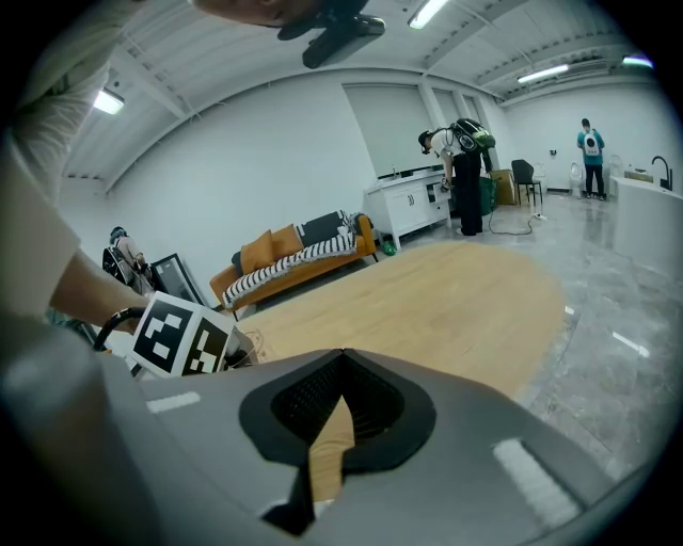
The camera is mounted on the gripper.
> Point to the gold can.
No gold can in view, so I can't say.
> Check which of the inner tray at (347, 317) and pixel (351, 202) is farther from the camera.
I'd need a view that shows the inner tray, and this one doesn't.
